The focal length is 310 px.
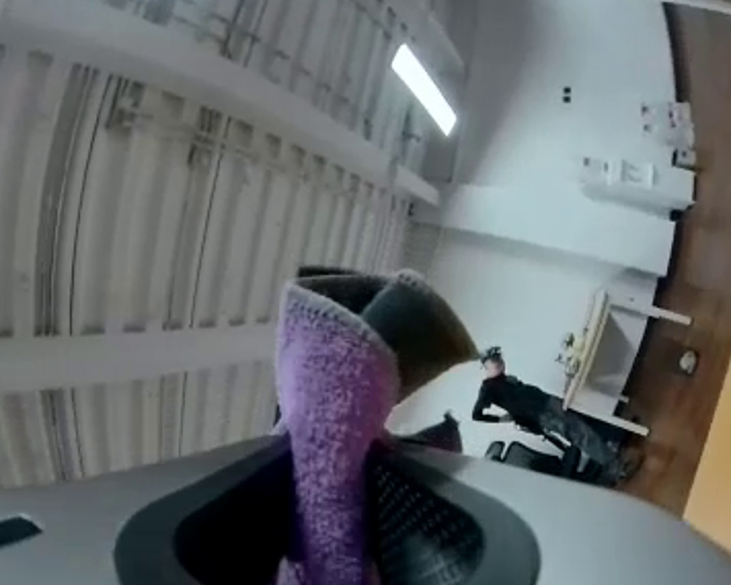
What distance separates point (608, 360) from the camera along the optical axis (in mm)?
2878

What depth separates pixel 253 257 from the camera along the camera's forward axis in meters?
2.204

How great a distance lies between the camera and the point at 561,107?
9.676 ft

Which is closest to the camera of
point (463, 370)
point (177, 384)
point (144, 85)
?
point (144, 85)

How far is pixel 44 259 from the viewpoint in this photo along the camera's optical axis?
1.075 m

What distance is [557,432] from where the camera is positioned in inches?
90.96

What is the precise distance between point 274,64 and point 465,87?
285.1cm

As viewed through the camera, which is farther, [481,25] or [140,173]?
[481,25]

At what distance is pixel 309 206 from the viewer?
249.8 cm

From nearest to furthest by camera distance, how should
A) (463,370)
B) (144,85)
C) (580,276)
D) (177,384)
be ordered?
(144,85) → (177,384) → (580,276) → (463,370)

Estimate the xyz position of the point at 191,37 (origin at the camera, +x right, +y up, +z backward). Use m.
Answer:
(-0.980, 1.505, -1.307)

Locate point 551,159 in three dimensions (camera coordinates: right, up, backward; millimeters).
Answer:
(2117, 1469, -3077)

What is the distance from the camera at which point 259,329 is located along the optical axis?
7.656 feet

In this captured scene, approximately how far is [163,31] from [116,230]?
106.4 centimetres

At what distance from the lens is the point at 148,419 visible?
5.901 feet

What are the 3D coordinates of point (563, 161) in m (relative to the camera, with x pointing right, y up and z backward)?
(2.223, 1.422, -3.000)

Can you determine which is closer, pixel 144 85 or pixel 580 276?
pixel 144 85

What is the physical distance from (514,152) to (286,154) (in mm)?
2688

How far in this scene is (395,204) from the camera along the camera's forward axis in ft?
11.688

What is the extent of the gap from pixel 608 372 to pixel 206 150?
4.186 meters

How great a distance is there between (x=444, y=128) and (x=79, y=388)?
3593mm

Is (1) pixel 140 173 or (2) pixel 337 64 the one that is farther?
(2) pixel 337 64

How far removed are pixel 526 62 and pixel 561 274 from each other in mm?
2619
